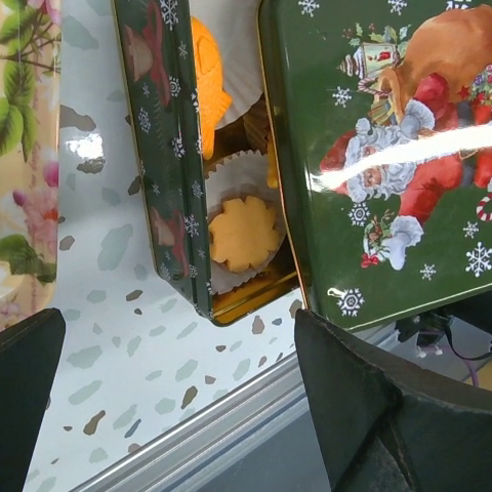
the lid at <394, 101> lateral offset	Right by 0.10 m.
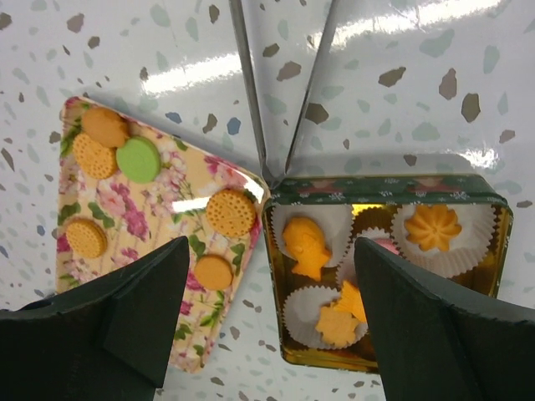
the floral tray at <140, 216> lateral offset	Left by 0.14 m.
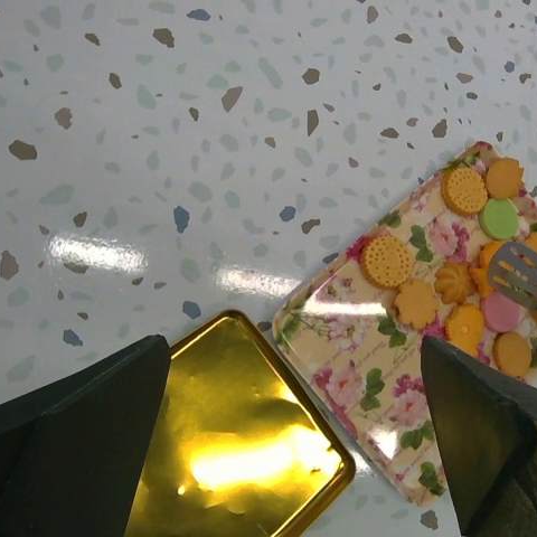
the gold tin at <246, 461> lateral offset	Left by 0.05 m.
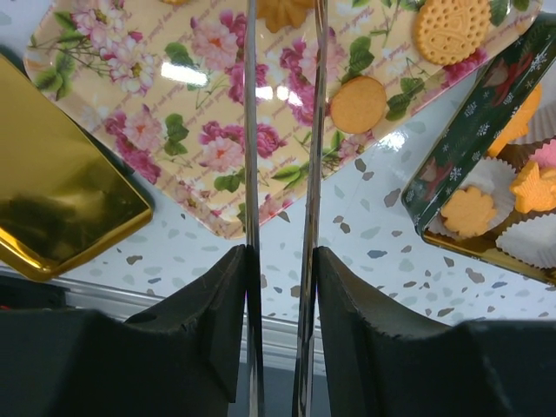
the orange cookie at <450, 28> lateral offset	Right by 0.11 m.
